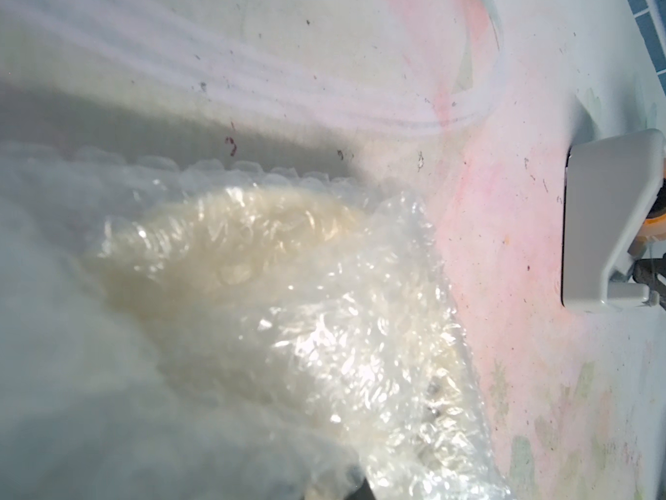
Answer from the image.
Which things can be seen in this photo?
There is a cream-coloured item in bubble wrap, a pale surface with pinkish stains, and a light grey object at the right.
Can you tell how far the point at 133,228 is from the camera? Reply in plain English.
That's 81 mm.
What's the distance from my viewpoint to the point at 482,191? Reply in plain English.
That's 179 mm.
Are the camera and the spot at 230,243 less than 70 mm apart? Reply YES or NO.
NO.
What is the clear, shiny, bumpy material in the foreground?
It is bubble wrap.
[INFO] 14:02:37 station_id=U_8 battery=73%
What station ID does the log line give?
The station ID in the log line is U_8.
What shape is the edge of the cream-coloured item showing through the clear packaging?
Its visible edge is curved, like part of a circle.
